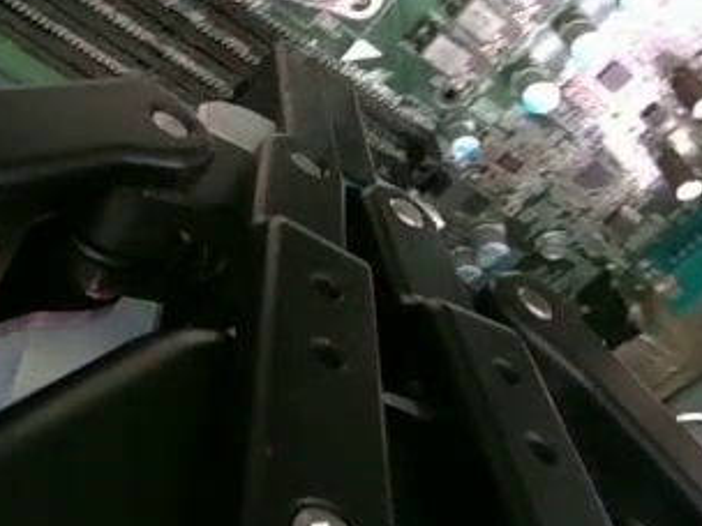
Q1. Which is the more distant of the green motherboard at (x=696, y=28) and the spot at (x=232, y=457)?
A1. The green motherboard at (x=696, y=28) is further.

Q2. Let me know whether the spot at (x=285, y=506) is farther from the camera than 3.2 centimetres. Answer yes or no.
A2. yes

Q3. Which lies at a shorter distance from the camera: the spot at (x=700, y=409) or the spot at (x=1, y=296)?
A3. The spot at (x=1, y=296) is nearer the lens.

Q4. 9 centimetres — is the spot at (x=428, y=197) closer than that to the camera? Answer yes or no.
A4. no

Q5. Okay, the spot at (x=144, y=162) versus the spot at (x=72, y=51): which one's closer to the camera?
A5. It's the spot at (x=144, y=162).

